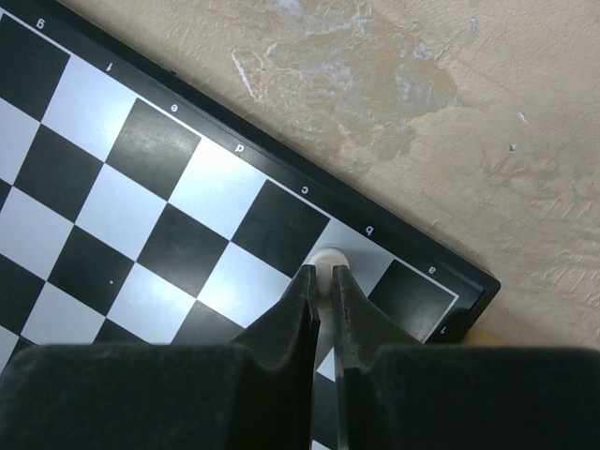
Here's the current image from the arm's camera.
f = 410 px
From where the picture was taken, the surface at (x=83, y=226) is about 0.185 m away.
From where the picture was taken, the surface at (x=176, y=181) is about 0.176 m away.
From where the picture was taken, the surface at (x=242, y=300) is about 0.181 m away.
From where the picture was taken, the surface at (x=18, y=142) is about 0.183 m away.
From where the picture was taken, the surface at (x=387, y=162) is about 0.179 m away.
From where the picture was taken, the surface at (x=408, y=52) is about 0.171 m away.
